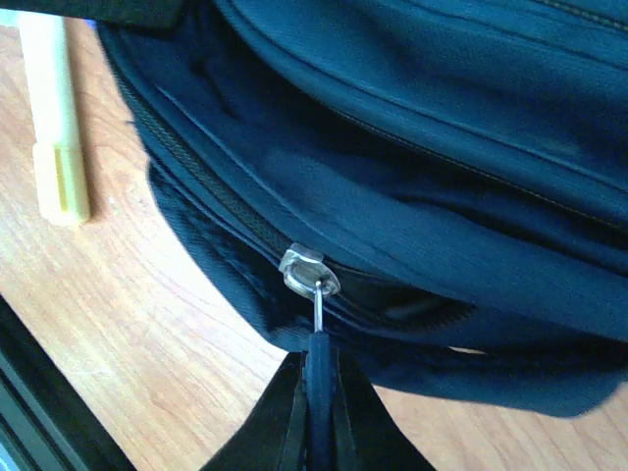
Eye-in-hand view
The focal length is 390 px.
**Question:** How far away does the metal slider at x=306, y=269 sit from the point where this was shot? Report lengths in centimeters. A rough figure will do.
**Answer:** 10 centimeters.

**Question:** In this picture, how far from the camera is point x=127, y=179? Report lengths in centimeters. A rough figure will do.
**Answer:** 21 centimeters.

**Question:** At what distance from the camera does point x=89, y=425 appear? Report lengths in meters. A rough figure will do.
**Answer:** 0.24 meters.

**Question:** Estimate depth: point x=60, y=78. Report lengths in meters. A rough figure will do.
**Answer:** 0.21 meters.

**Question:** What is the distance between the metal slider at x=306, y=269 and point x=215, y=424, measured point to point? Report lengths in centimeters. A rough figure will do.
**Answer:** 15 centimeters.

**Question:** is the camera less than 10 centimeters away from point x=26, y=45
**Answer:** No.

